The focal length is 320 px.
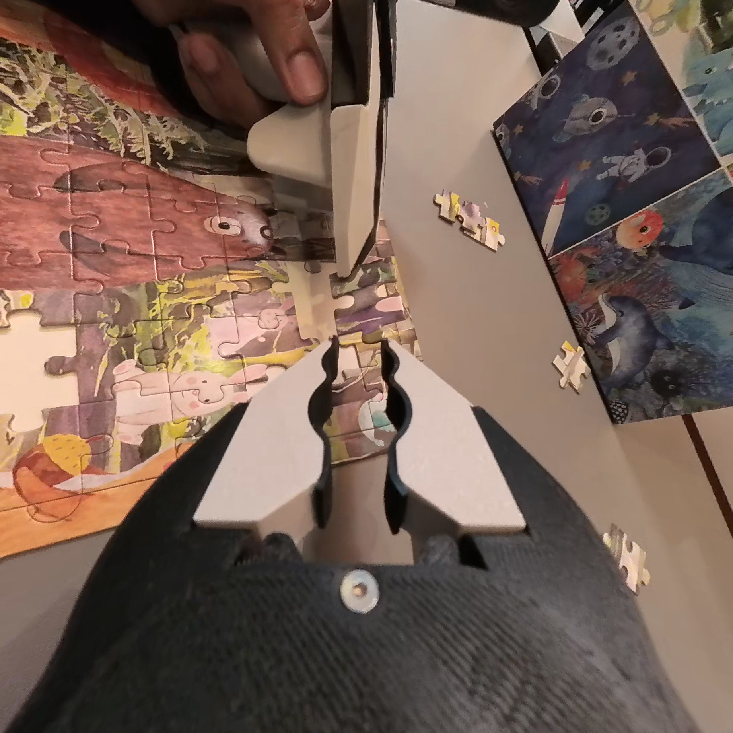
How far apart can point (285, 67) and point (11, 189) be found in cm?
13.0

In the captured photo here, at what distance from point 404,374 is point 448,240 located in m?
0.179

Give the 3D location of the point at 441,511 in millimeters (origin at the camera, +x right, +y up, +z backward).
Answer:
(15, -30, -65)

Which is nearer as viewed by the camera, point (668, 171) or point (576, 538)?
point (576, 538)

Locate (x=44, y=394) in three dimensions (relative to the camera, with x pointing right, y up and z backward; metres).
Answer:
(-0.126, -0.011, -0.123)

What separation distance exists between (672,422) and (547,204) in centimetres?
23.1

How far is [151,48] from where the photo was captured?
0.179m

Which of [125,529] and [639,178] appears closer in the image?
[125,529]

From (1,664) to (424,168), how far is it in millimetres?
343

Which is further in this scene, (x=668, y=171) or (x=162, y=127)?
(x=668, y=171)

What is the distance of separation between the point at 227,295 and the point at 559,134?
31.0 centimetres

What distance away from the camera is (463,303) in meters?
0.235

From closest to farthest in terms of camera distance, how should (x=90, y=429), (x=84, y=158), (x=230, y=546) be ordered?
1. (x=230, y=546)
2. (x=90, y=429)
3. (x=84, y=158)

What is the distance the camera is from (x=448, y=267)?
0.784 feet

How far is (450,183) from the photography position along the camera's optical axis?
0.886ft

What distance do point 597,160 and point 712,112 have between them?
0.205 ft

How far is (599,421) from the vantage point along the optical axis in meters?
0.257

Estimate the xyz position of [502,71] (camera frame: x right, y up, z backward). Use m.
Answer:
(0.153, 0.334, -0.371)

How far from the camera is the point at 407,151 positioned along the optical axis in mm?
259

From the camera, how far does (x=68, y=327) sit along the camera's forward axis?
0.431 feet

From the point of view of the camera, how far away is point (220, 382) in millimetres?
149

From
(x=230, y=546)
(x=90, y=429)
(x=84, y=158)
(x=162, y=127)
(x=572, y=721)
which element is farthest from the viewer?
(x=162, y=127)

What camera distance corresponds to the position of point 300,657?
0.140 ft
